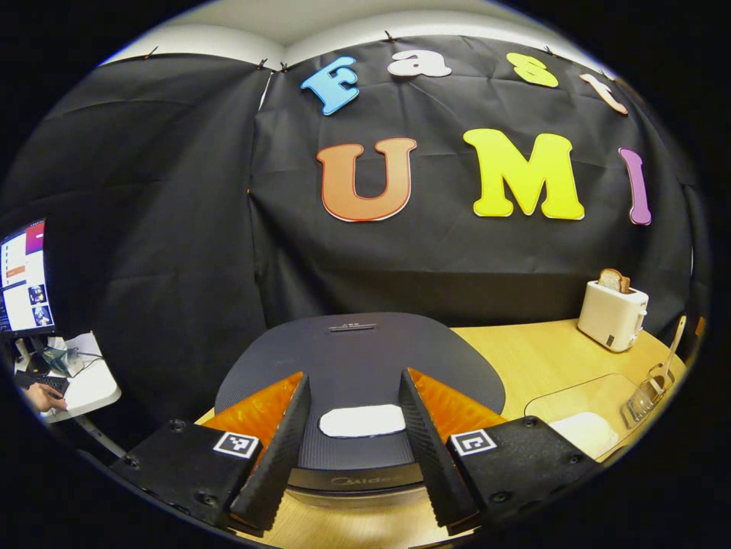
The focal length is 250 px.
The direct distance between the wooden table located at [543, 365] and the rice cooker located at [361, 365] works out to 44.3 cm.
The direct distance between the spot at pixel [286, 448] and the pale oval button located at [362, 420] works out to 5.0 cm.
The direct distance between the spot at pixel [269, 422] and the spot at pixel [488, 338] works out to 58.3 cm.
The direct distance between the spot at pixel [274, 249] and the spot at pixel [373, 204] works out to 34.8 cm.
The direct distance between the spot at pixel [384, 424] and the spot at pixel [425, 117] works out to 78.8 cm.
The estimated depth of the rice cooker located at [361, 365] from the camera is 16.7 cm.
From the lens, the wooden table located at [543, 365] is about 36.6 cm away.
